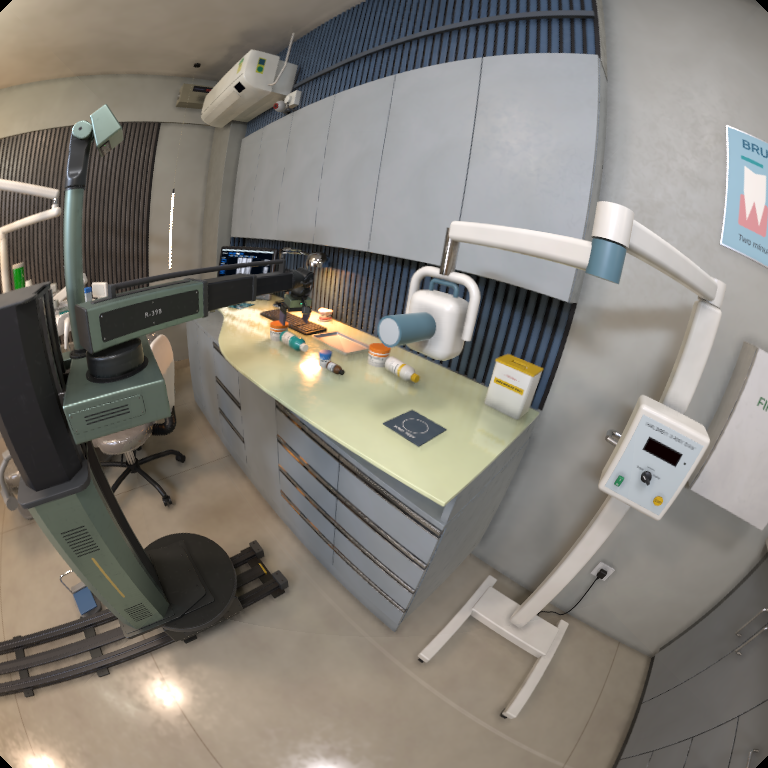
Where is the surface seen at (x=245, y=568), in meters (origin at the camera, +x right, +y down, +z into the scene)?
(-0.627, 0.836, 1.200)

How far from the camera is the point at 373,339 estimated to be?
1.53 m

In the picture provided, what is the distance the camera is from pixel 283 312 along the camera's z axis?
3.831 feet

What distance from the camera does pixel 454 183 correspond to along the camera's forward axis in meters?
0.93

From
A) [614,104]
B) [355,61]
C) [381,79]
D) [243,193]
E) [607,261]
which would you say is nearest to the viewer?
[607,261]

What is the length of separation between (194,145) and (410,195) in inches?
96.11

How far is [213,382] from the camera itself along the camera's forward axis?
177.6 centimetres

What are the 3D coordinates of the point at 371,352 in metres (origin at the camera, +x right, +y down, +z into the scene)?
(-0.047, -0.119, 1.217)

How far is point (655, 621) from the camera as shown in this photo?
2.545ft

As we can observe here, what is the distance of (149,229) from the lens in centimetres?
204.6

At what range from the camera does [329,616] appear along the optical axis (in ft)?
3.53

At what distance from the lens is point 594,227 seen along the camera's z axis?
35.6 centimetres

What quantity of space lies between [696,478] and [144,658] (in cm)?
199.5

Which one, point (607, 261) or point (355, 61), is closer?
point (607, 261)

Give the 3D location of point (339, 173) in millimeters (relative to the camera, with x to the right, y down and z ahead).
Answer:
(-208, -986, 1277)

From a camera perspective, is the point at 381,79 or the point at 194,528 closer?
the point at 381,79

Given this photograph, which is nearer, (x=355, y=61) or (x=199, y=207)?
(x=355, y=61)

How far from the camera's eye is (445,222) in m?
1.00

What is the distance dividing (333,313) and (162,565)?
1.49 m

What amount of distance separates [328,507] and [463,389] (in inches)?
25.68

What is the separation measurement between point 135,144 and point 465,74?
263.4 cm

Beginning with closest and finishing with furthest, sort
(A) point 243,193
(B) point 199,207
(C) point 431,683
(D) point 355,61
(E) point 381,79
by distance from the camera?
(C) point 431,683, (E) point 381,79, (D) point 355,61, (A) point 243,193, (B) point 199,207

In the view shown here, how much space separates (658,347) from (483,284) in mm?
664
